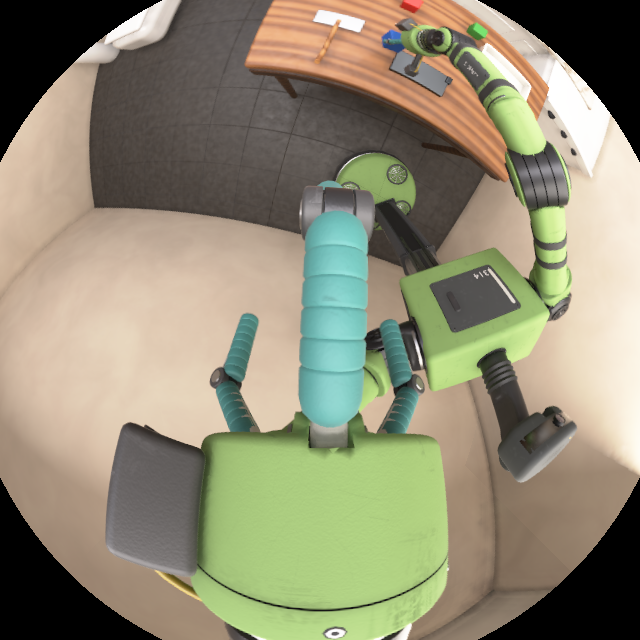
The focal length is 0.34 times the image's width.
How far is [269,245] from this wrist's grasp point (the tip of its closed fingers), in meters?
1.39

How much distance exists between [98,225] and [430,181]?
272.5 centimetres

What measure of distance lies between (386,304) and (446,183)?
109.2 centimetres

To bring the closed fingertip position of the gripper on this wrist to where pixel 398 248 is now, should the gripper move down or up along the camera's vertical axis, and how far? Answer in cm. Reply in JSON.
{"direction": "up", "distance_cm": 28.7}

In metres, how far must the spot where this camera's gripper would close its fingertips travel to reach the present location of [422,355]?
0.31

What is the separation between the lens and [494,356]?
0.29 m

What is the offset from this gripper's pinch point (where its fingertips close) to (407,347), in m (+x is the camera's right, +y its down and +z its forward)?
(0.166, 0.072, 0.256)

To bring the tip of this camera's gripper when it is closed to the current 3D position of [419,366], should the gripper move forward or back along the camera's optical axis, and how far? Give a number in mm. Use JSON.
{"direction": "forward", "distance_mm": 260}

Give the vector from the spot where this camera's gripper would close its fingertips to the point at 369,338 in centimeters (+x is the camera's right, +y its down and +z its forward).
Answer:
(9.5, 5.5, 28.1)

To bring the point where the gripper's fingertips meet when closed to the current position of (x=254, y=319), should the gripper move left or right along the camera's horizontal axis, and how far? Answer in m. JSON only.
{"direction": "left", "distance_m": 0.046}

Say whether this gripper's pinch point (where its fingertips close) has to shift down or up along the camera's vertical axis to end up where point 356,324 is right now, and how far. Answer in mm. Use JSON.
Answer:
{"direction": "down", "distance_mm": 20}

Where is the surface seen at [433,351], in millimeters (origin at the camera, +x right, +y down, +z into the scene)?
(189, 52, 321)

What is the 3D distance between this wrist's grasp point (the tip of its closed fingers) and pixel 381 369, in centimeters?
26.1

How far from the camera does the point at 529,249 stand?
2.528ft

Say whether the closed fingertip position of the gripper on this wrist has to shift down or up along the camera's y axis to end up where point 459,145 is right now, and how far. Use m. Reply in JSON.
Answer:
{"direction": "up", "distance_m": 0.587}

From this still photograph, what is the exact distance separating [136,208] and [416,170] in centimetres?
238.7

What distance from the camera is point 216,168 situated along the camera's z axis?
45.99 inches

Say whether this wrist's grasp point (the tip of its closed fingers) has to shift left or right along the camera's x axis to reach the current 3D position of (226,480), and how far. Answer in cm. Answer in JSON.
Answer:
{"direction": "left", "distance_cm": 2.1}

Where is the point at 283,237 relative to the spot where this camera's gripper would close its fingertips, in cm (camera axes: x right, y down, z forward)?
(-27.4, -59.7, 138.1)

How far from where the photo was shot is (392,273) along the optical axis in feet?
5.48
